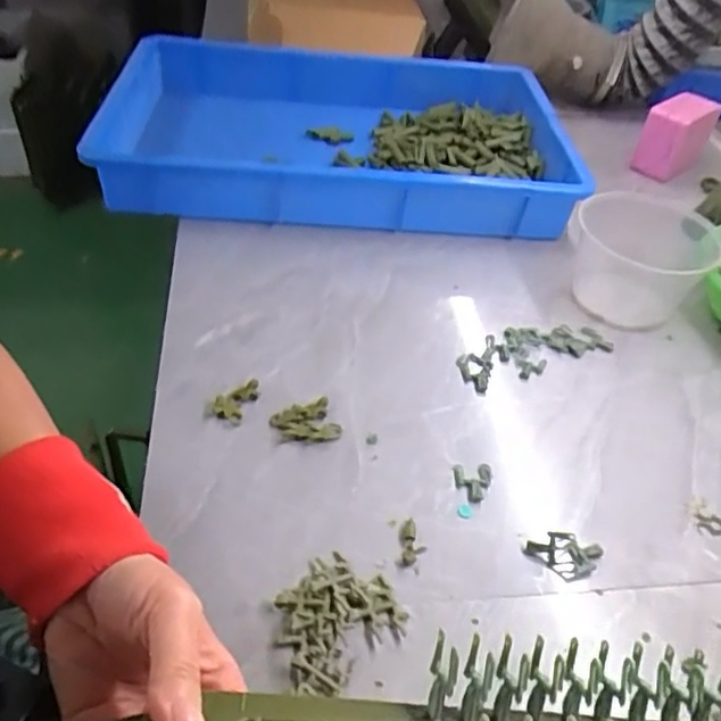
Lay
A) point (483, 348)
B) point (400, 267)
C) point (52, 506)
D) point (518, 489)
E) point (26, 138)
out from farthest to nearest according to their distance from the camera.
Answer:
point (26, 138), point (400, 267), point (483, 348), point (518, 489), point (52, 506)

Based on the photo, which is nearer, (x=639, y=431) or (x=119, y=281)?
(x=639, y=431)

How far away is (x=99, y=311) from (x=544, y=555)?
65.66 inches

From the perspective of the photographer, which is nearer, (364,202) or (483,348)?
(483,348)

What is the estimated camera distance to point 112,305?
1870 mm

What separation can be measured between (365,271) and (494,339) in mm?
165

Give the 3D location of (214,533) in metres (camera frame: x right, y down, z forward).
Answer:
(-0.103, 0.122, 0.471)

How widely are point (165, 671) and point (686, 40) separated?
1.049m

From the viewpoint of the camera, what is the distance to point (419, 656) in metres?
0.423

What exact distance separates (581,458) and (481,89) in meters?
0.611

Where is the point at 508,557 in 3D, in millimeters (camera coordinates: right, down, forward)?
(107, 142, 483)

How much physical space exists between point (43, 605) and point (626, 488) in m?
0.424

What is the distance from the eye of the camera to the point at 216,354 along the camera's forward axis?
23.86 inches

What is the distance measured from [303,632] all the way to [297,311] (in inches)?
12.93

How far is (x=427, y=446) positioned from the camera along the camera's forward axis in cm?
54.4

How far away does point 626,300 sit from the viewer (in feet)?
2.304

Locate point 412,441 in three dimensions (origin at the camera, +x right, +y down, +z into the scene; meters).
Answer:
(0.042, 0.066, 0.546)

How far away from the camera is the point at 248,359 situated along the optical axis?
1.984 ft

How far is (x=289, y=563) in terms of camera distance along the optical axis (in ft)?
1.517

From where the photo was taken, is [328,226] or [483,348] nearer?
[483,348]

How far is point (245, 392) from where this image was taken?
0.568 metres

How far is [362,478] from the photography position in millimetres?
520

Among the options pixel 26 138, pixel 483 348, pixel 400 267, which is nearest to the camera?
pixel 483 348
